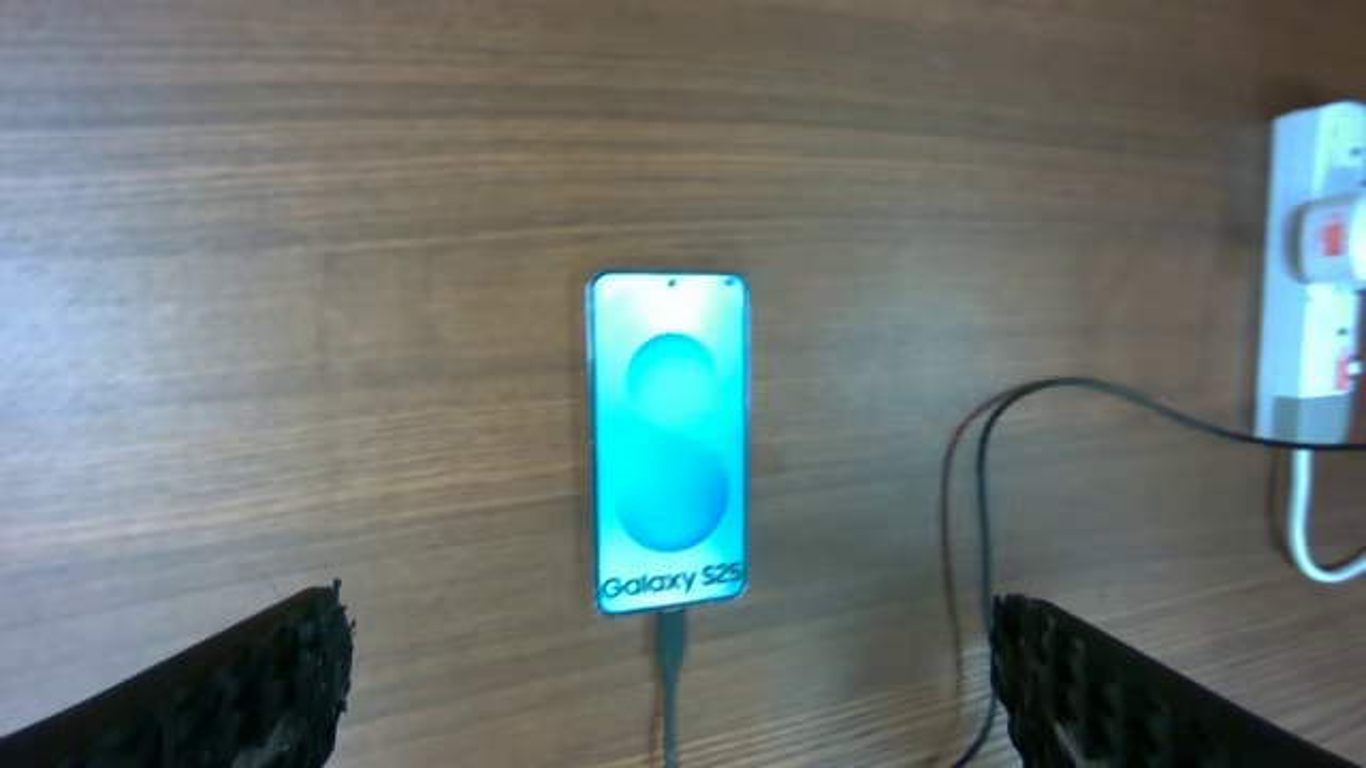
Input: How far should the jaws open to grab the phone? Round it.
Output: 7 centimetres.
Input: Tell me: the phone or the white adapter, which is nearer the camera?
Output: The phone.
Input: Need the phone's length. Round it.
Output: 14 centimetres.
